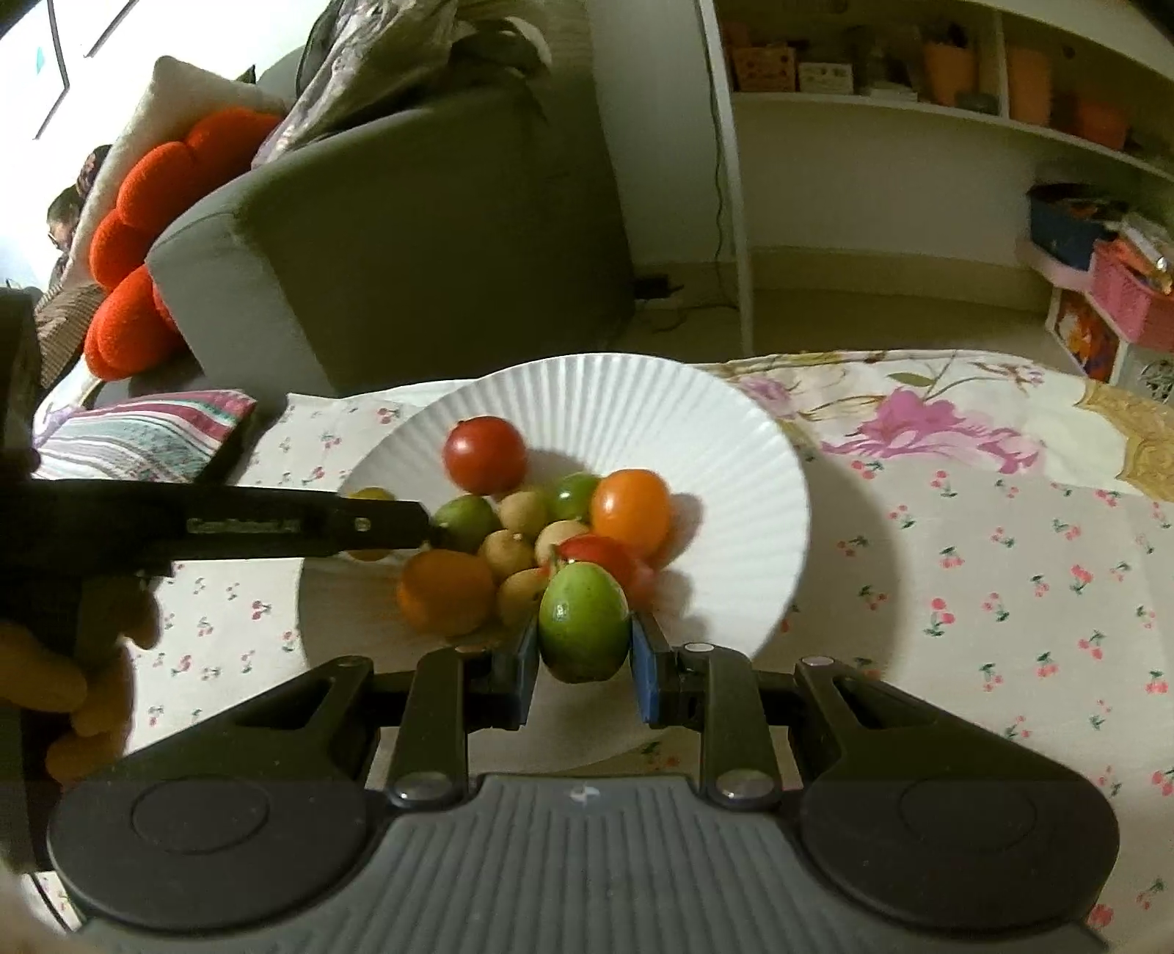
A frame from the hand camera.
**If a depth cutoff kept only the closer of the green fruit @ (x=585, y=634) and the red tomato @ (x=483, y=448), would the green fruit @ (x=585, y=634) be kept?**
yes

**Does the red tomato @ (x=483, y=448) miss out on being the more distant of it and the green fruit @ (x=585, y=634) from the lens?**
no

